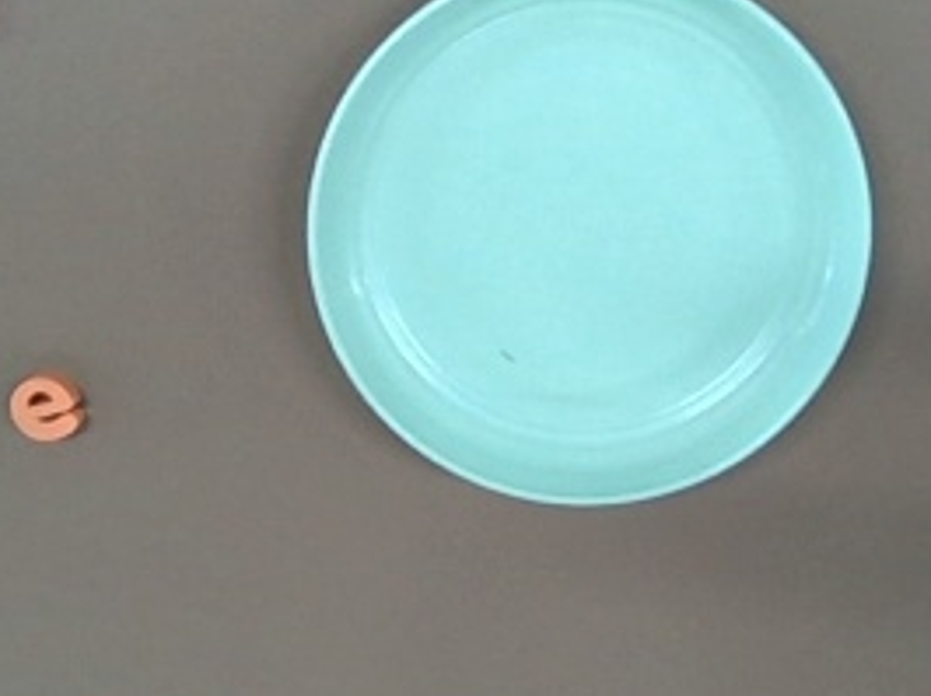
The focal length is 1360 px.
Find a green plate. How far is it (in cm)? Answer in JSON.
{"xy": [589, 229], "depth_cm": 49.7}
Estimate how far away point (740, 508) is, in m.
0.527
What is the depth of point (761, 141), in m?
0.482
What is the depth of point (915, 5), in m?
0.479
